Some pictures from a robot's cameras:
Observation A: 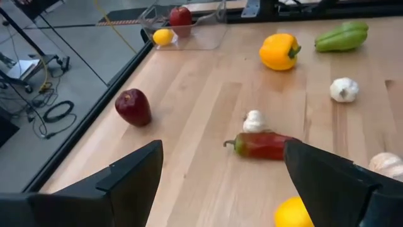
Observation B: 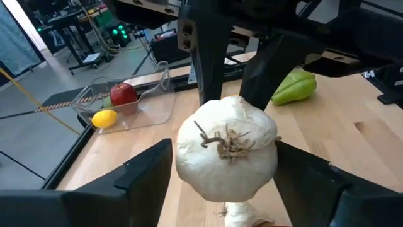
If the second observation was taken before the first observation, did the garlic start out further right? no
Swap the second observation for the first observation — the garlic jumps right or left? right
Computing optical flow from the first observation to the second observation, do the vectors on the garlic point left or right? left
